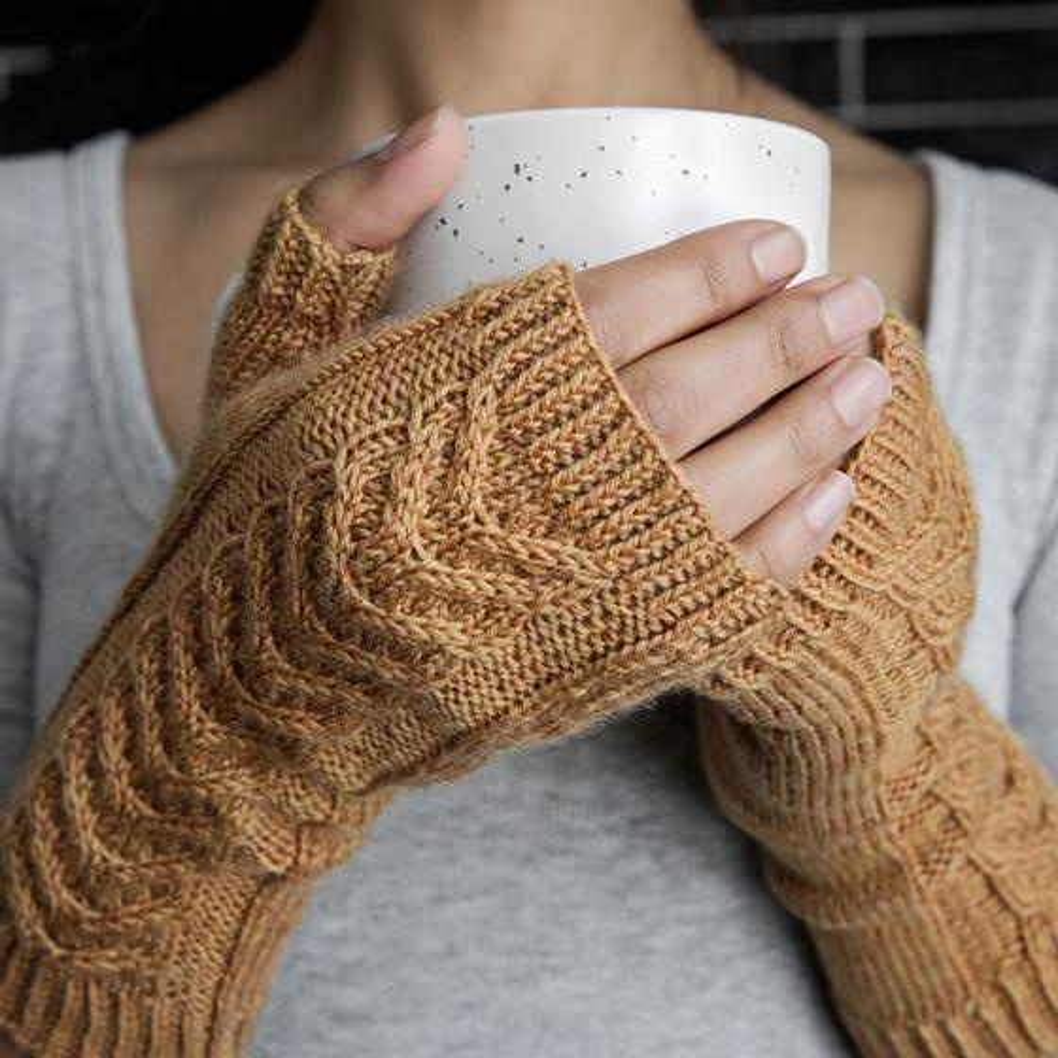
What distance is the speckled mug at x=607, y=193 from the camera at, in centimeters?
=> 47.4
